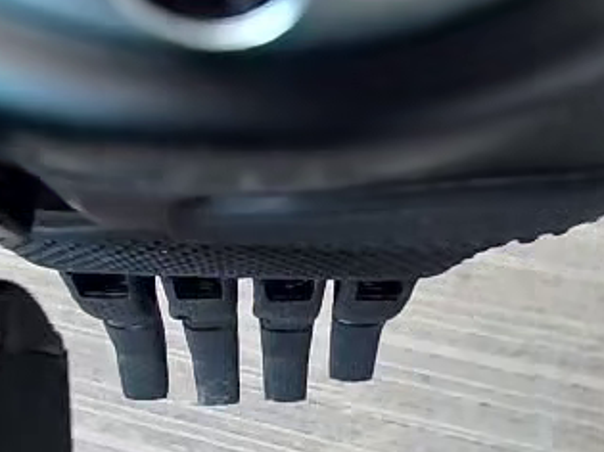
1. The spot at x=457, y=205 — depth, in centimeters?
7.3 centimeters
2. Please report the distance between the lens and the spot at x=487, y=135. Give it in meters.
0.063 meters
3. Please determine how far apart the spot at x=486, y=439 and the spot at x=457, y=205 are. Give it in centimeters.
58.7 centimeters
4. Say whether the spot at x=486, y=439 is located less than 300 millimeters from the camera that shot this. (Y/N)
N
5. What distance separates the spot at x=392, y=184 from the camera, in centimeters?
6.8 centimeters
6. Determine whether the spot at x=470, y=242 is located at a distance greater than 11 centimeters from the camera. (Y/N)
N
